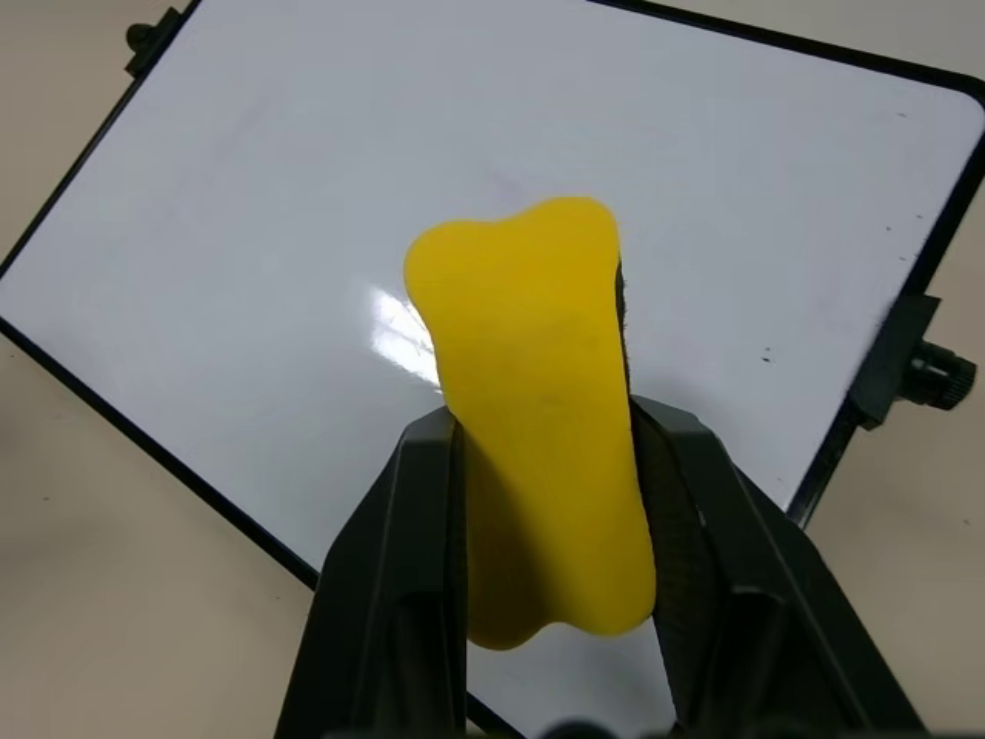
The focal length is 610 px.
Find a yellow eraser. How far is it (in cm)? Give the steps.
Position in the image: (514, 293)
Opposite edges: (506, 219), (558, 620)
Apparent size = √((558 − 506)² + (620 − 219)²) = 404 px
True size ≈ 6.0 cm
Depth = focal length × true size / apparent size = 610 × 6.0 / 404 = 9.1 cm
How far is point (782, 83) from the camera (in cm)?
14.1
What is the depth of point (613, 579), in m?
0.082
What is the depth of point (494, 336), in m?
0.087
